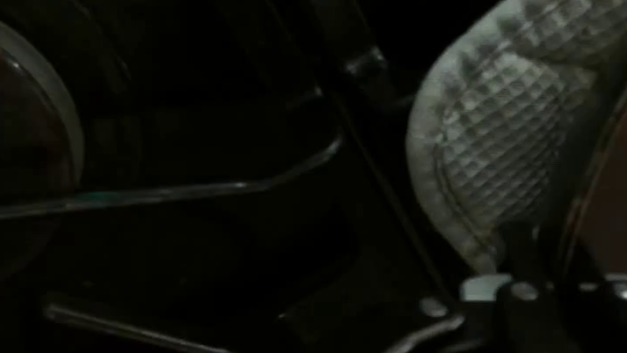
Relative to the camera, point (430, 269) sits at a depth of 233 mm.
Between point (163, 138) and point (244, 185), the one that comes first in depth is point (244, 185).
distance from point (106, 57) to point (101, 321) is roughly 81 mm
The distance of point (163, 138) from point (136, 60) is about 27 mm.
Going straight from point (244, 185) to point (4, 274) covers 85 mm.
